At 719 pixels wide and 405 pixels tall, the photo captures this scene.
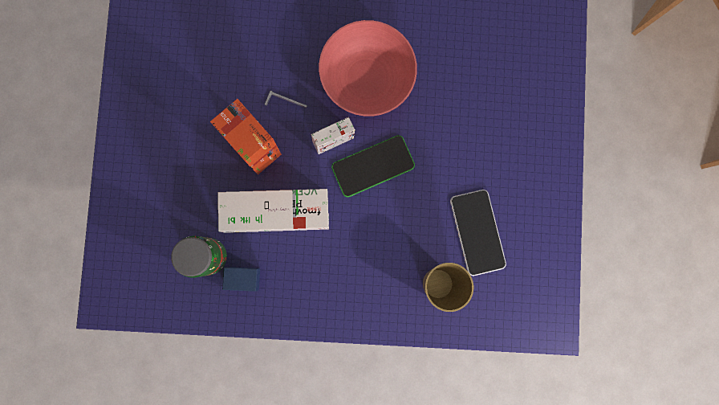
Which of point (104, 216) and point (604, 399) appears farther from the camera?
point (604, 399)

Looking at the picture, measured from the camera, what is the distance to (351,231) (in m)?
1.133

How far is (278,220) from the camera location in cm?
106.3

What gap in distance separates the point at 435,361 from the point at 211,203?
1095 mm

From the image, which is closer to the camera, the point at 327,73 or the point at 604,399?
the point at 327,73

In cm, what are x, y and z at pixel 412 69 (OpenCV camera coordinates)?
(10.2, -25.4, 111.1)

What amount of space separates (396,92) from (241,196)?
36.1 centimetres

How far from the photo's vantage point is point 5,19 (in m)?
1.965

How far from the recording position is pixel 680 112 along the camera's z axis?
203.5 cm

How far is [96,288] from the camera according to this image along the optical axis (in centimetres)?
110.3

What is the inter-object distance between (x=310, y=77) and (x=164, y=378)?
3.999ft

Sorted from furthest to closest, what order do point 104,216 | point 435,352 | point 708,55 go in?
point 708,55, point 435,352, point 104,216

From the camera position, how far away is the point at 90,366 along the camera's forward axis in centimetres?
187.7

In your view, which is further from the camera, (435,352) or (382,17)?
(435,352)

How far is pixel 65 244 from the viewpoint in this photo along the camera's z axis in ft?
6.259

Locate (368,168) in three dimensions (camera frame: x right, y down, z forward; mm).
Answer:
(18, -67, 1137)

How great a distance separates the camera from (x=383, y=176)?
1137mm

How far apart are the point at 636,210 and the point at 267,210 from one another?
1.459 meters

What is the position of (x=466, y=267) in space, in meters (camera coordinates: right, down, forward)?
(0.208, 0.126, 1.132)

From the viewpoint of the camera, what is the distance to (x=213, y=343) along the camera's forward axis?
6.232ft

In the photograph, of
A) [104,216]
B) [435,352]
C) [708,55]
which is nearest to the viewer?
[104,216]

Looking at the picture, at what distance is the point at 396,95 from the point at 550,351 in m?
0.581

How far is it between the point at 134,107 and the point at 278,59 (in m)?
0.297
